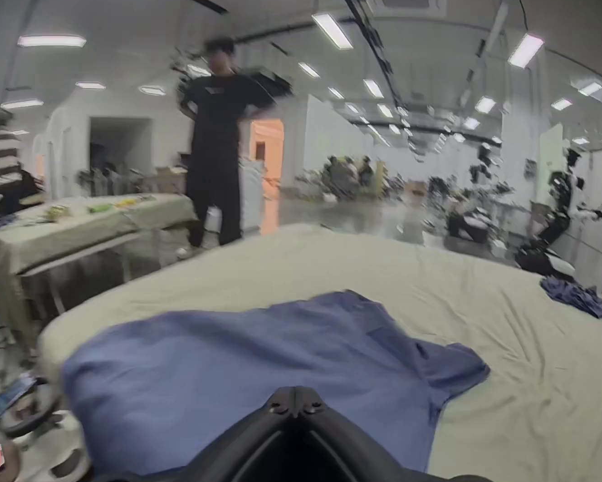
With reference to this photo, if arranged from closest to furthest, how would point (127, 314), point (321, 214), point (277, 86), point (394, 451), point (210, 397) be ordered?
1. point (394, 451)
2. point (210, 397)
3. point (127, 314)
4. point (321, 214)
5. point (277, 86)

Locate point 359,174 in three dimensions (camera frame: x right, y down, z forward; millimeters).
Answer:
(1691, -1963, 7238)

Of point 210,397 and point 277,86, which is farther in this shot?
point 277,86

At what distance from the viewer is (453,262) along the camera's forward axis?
2.921ft

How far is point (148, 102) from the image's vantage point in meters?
5.64

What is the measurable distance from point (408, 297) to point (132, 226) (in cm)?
129.6

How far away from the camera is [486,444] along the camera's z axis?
0.608 ft

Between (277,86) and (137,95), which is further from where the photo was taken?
(277,86)

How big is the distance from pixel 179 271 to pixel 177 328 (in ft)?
1.11

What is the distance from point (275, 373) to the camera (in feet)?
0.98

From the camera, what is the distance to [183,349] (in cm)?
31.5

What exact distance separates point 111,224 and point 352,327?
120.7cm

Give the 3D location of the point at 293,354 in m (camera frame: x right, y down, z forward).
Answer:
(-0.010, 0.152, 0.325)

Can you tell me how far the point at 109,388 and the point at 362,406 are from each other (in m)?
0.31

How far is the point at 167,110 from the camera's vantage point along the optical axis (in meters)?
6.18

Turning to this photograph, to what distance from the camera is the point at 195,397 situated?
243mm

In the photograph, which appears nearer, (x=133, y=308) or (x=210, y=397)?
(x=210, y=397)

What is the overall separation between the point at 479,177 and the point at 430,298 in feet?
12.87

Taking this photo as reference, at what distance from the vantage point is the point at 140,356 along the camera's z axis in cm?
28.7

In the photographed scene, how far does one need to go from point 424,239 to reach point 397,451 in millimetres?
3755

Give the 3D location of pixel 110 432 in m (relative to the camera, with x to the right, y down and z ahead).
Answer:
(-0.205, 0.194, 0.170)

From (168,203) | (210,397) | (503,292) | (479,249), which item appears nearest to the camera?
(210,397)

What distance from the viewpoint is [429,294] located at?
592 millimetres
